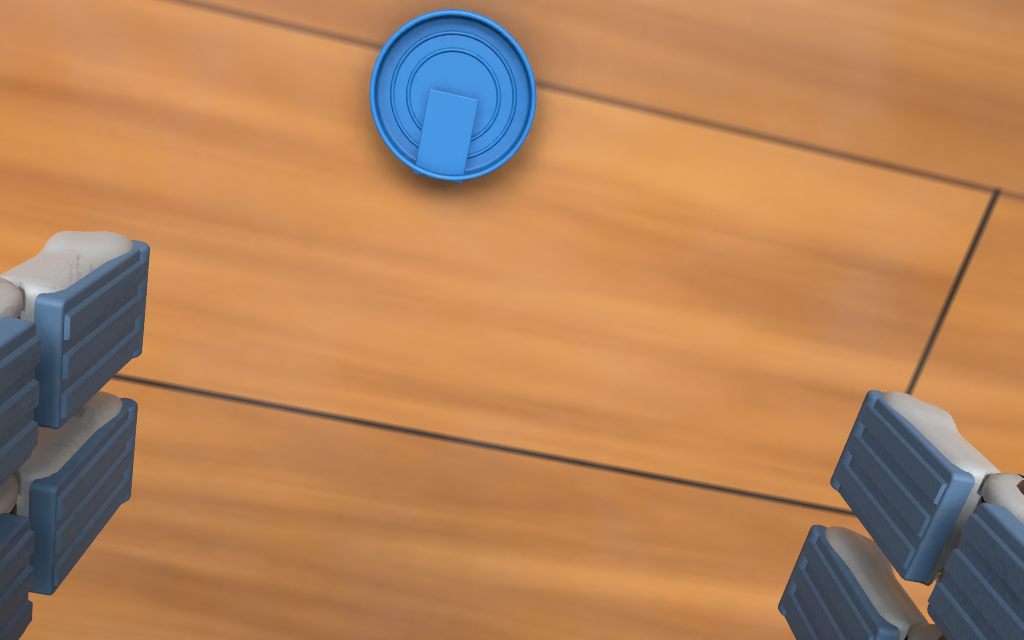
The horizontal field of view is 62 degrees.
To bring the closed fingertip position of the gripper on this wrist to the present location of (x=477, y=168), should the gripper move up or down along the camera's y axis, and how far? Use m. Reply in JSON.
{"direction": "up", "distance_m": 0.064}

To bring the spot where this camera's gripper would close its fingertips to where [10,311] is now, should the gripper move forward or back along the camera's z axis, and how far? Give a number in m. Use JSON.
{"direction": "back", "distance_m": 0.045}

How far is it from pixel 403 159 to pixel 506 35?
0.044m

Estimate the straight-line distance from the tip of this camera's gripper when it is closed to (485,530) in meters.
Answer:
0.160

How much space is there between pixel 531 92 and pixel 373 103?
0.043 metres

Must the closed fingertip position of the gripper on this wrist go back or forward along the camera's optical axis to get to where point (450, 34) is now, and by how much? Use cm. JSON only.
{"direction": "forward", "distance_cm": 8.1}

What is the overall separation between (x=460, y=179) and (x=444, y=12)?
0.146 feet

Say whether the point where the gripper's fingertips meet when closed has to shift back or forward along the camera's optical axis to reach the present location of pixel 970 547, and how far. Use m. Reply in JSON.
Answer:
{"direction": "back", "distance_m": 0.033}

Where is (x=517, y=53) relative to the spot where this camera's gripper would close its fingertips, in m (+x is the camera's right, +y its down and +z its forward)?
(0.004, -0.094, 0.083)

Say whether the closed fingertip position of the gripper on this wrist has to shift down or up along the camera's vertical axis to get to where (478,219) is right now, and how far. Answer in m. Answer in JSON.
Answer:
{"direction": "up", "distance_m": 0.052}

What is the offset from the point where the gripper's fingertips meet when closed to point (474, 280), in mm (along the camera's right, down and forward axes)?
(-9, -33, 117)

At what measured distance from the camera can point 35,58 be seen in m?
0.237

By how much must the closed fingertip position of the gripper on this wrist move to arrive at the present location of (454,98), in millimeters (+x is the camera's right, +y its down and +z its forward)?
(-13, -82, 86)

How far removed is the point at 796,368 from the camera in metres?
0.279

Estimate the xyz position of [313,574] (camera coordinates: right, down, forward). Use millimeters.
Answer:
(-71, 91, 303)

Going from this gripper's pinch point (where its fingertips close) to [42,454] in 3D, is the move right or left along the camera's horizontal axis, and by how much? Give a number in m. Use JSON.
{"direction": "left", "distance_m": 0.064}

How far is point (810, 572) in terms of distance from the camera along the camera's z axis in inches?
6.00

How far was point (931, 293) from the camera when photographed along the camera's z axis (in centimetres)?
27.0

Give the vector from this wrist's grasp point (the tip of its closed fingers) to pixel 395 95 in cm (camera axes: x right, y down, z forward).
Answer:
(-2.9, -8.3, 8.7)

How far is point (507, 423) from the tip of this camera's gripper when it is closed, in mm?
136
